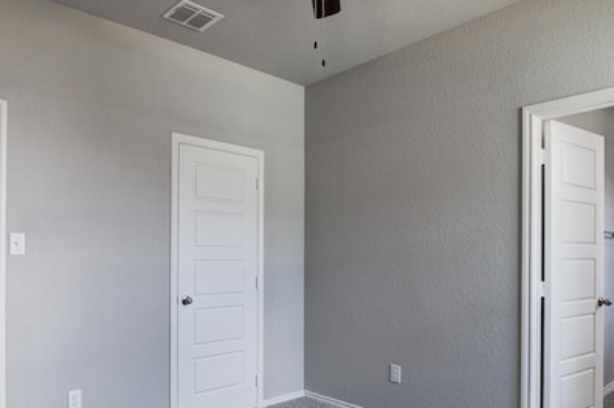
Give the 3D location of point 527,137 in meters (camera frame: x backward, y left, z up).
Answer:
(-3.03, -1.27, 0.37)

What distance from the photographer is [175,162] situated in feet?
11.1

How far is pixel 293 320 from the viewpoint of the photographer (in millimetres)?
4134

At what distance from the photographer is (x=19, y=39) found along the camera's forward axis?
273 cm

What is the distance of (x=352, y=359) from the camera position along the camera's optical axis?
381 cm

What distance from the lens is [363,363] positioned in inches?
147

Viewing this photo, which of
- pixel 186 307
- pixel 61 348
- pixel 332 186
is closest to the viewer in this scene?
pixel 61 348

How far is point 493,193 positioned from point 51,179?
2672mm

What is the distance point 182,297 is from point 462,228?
195 cm

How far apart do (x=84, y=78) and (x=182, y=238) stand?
3.92 feet

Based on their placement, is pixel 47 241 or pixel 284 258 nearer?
pixel 47 241

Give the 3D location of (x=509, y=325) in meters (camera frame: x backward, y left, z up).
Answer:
(-3.02, -1.21, -0.74)

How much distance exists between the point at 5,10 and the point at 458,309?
3246 mm

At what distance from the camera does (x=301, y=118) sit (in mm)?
4363

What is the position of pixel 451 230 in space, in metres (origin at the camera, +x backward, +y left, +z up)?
(-3.31, -0.94, -0.19)

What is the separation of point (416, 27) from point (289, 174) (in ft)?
4.95

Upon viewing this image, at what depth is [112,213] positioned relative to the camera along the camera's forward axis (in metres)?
3.03

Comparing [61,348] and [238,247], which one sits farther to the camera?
[238,247]

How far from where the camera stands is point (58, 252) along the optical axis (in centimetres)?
274

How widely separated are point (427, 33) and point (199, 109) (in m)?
1.64

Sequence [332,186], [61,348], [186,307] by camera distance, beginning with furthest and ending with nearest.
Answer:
[332,186]
[186,307]
[61,348]

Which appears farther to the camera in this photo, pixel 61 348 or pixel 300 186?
pixel 300 186

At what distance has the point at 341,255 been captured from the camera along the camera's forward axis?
396 cm
